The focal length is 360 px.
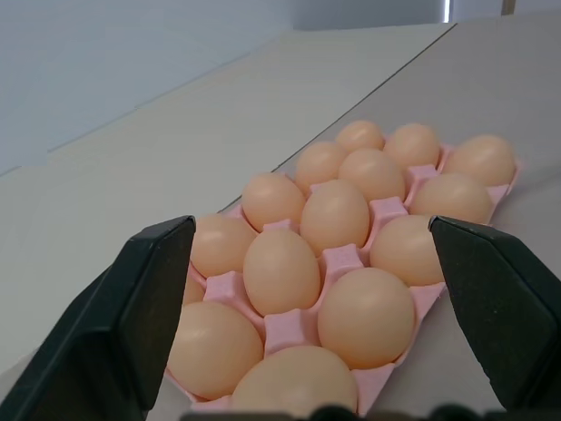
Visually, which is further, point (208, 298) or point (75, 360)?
point (208, 298)

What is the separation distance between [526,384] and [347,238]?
0.428ft

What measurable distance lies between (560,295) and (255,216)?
17.7 cm

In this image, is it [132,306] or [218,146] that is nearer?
[132,306]

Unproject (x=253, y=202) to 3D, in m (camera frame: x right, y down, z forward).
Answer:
(-0.017, -0.005, 0.228)

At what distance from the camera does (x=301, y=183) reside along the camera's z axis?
0.833 feet

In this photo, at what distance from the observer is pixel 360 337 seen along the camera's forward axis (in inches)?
5.56

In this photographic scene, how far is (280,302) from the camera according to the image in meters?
0.17

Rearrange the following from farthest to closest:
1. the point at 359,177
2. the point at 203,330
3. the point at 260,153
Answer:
the point at 260,153
the point at 359,177
the point at 203,330

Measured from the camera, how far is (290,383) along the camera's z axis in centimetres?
12.8

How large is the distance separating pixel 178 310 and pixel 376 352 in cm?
9.0

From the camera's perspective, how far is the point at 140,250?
72mm

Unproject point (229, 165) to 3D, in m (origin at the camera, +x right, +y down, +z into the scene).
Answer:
(-0.054, -0.047, 0.376)

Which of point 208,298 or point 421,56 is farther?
point 421,56

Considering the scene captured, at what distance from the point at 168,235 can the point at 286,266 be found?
4.00 inches

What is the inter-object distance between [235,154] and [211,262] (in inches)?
8.51

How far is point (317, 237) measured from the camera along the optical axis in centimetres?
19.6

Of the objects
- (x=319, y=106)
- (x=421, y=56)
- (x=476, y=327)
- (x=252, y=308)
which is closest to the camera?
(x=476, y=327)

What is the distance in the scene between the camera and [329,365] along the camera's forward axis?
0.14m

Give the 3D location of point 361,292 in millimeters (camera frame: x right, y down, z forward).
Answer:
(34, 34, 149)

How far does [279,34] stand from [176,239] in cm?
91.0

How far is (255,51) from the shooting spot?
0.82m

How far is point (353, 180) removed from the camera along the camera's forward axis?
0.22 metres
